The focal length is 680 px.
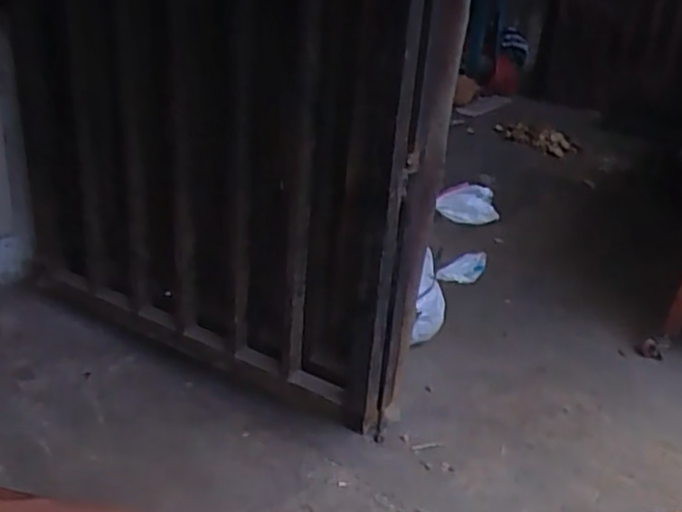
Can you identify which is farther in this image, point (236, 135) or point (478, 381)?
point (478, 381)

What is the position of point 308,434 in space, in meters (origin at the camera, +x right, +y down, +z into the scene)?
(-0.047, 0.262, 0.992)

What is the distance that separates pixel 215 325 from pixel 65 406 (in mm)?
238

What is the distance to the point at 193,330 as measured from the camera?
103.9 centimetres

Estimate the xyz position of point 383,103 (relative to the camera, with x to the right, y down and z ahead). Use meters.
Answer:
(0.048, -0.172, 0.762)

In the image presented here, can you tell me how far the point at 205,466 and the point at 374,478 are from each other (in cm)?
23.4

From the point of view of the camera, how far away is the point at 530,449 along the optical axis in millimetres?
1049

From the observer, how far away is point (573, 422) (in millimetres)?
1119

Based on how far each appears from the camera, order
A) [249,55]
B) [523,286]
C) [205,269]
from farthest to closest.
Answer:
[523,286], [205,269], [249,55]

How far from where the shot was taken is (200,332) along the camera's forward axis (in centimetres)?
103.8

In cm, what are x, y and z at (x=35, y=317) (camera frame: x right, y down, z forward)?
(-51.2, 10.2, 113.5)

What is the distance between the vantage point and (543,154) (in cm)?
234.2

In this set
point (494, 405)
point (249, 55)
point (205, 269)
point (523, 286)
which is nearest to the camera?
point (249, 55)

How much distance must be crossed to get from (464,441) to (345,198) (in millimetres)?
433

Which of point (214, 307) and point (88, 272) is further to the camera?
point (88, 272)

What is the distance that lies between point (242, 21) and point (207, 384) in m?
0.54

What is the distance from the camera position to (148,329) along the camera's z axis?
105.5 cm

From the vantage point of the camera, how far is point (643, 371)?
1255 mm

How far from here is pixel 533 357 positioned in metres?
1.27

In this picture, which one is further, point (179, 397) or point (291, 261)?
point (179, 397)

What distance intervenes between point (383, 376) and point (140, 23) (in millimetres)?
575

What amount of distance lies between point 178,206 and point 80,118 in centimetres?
20.8

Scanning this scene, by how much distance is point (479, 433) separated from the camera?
1063 millimetres
